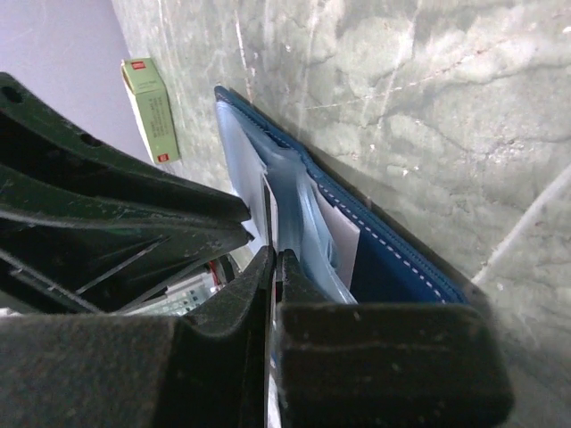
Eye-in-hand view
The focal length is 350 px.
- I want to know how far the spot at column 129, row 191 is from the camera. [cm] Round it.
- 17 cm
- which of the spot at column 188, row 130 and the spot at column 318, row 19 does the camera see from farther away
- the spot at column 188, row 130
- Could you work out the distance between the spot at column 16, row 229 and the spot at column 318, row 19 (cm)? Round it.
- 14 cm
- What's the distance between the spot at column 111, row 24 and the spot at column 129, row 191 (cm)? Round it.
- 52 cm
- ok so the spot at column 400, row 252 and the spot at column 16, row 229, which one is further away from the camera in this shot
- the spot at column 16, row 229
